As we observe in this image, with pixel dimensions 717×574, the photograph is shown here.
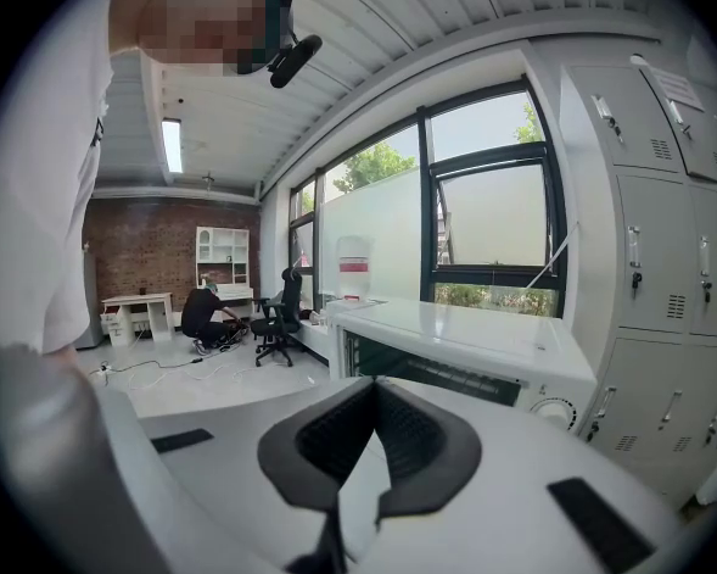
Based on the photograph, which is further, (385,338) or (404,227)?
(404,227)

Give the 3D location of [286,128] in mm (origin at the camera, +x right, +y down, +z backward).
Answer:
(-988, -2084, -1936)

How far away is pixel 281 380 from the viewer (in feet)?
5.798

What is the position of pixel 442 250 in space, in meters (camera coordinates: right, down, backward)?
(0.682, -0.301, -1.395)

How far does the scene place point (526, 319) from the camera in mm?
277

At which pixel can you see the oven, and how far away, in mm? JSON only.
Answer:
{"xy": [469, 343], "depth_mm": 208}

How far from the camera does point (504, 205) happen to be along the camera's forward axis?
103.0 cm

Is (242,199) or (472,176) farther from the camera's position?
(242,199)

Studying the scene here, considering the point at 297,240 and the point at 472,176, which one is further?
the point at 297,240

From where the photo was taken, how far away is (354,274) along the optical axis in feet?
4.154

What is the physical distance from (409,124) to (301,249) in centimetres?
243.1

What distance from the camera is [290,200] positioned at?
10.538ft

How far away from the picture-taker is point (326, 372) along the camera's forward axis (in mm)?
1992

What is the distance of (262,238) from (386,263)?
3104 millimetres

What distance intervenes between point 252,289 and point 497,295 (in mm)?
3884

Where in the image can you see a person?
[208,312]

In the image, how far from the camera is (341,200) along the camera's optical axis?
7.453 feet

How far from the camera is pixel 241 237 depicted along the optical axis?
349.0 centimetres

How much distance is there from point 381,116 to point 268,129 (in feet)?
5.112
